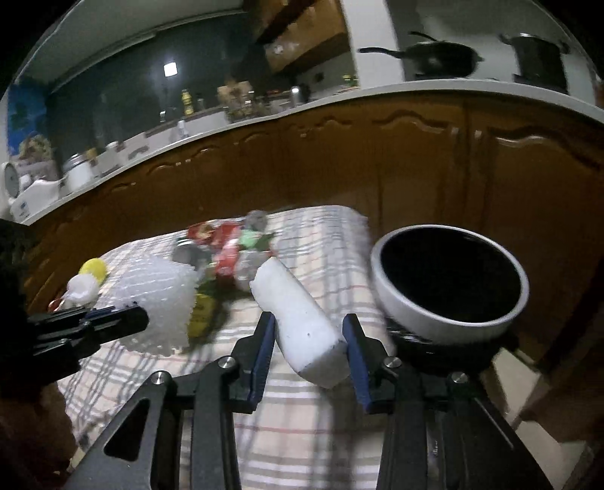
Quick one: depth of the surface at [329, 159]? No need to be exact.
104 centimetres
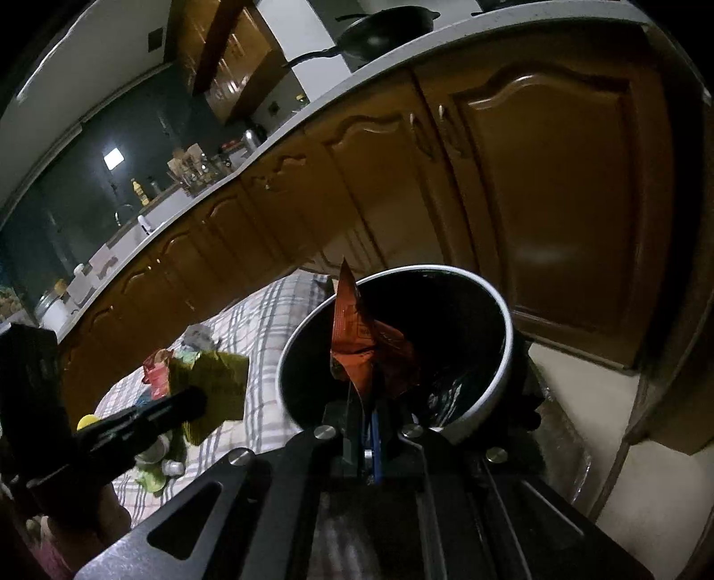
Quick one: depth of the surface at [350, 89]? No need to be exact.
47 centimetres
